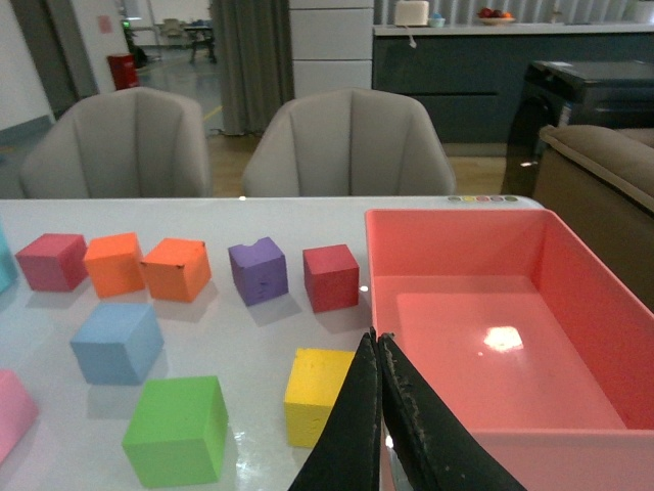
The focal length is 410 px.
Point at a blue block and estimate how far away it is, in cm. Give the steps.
Pixel: (117, 345)
Endpoints: (71, 343), (162, 343)
Size in the image = 162 − 71 = 91 px
Actual size ≈ 9.5 cm
Depth = focal length × actual size / size in the image = 410 × 9.5 / 91 = 42.8 cm
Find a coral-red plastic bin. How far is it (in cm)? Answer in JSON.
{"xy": [532, 342], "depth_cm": 46.6}
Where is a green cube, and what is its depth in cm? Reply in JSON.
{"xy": [174, 442], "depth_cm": 30.5}
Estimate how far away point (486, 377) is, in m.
0.426
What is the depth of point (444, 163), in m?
0.917
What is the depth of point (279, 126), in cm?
95.3
